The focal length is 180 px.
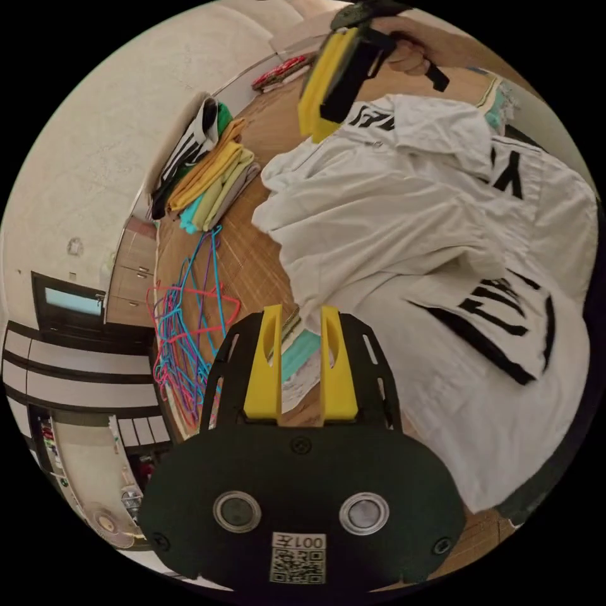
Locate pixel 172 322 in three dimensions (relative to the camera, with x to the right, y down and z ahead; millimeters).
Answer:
(-433, 47, 477)

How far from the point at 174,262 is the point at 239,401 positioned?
0.861 meters

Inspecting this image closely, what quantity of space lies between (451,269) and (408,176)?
0.450ft

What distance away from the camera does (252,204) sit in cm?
39.1

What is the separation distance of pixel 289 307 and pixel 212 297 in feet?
0.823

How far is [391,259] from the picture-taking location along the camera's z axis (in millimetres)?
185

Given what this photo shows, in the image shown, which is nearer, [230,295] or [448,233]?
[448,233]

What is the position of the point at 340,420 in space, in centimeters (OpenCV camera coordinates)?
(1.4, 4.4, 6.1)

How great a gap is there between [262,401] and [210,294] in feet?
1.261

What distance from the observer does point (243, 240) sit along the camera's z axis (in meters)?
0.379

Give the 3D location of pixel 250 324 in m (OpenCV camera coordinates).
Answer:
(-0.032, 0.009, 0.100)

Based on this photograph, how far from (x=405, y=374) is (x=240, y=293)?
32.1 centimetres

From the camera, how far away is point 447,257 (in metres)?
0.162

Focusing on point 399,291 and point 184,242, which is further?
point 184,242

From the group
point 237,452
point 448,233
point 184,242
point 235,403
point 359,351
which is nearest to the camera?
point 237,452

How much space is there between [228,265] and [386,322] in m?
0.368

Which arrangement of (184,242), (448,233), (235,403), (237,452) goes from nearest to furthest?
(237,452) < (235,403) < (448,233) < (184,242)

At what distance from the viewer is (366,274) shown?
197 millimetres

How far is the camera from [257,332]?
9.5 cm

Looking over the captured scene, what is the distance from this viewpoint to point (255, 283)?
1.071 ft

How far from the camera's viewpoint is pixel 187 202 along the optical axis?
36.3 centimetres

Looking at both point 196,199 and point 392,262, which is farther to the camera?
point 196,199

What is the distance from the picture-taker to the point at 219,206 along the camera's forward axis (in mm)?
435
